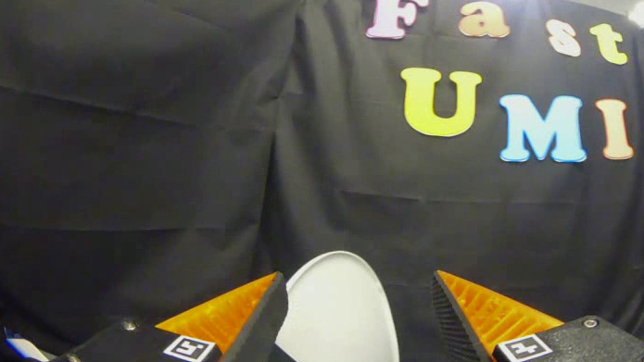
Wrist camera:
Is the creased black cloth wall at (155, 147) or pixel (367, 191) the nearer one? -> the creased black cloth wall at (155, 147)
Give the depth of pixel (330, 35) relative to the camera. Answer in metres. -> 1.115 m
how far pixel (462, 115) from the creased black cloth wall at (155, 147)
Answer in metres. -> 1.016 m
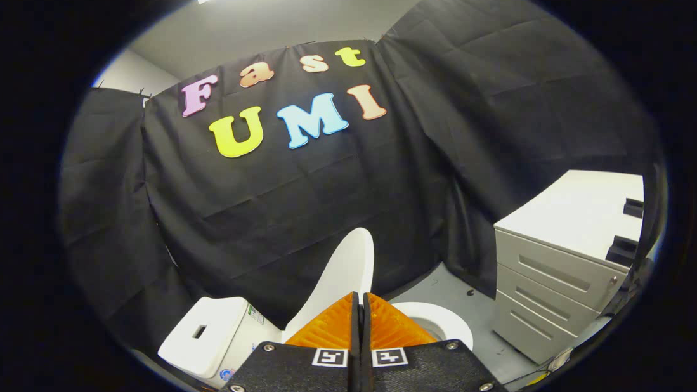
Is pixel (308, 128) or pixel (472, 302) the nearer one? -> pixel (472, 302)
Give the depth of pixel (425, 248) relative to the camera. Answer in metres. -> 1.255 m
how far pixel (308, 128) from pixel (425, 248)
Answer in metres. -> 1.114 m
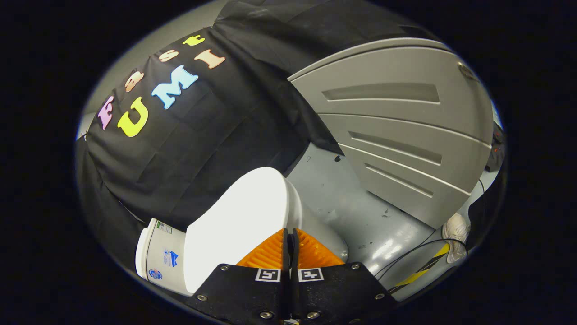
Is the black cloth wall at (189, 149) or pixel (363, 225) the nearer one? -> pixel (363, 225)
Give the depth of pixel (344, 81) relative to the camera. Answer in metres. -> 0.179 m
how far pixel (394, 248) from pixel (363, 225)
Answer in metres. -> 0.184 m
